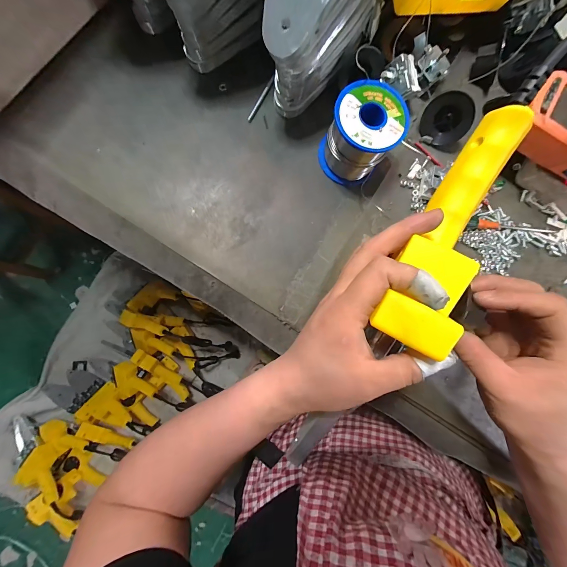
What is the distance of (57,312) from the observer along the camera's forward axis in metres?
1.015

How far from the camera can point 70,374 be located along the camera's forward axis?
0.905 metres

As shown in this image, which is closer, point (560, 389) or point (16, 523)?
point (560, 389)

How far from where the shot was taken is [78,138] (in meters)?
0.261

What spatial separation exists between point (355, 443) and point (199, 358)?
721mm

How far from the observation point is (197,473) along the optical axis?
208 millimetres

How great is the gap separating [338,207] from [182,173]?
0.163 metres

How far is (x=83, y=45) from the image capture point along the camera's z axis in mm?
274

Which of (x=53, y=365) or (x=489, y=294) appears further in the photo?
(x=53, y=365)

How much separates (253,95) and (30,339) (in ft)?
3.788

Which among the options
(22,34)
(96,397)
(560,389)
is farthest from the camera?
(96,397)

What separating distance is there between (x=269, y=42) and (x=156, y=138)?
140 millimetres

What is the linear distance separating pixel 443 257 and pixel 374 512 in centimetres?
21.4

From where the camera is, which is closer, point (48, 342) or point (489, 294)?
point (489, 294)

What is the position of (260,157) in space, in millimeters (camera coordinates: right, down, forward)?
(-24, -131, 277)

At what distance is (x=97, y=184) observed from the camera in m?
0.258

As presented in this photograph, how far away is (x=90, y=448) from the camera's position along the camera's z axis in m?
0.838

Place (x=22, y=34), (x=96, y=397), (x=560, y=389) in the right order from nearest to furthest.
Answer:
(x=560, y=389) < (x=22, y=34) < (x=96, y=397)

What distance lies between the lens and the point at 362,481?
9.38 inches

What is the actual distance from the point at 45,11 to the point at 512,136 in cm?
40.1

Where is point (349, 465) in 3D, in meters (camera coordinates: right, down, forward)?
(0.062, 0.171, 0.249)

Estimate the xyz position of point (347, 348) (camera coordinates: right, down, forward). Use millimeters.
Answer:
(37, 38, 156)

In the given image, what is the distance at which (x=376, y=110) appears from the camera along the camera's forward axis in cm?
23.0
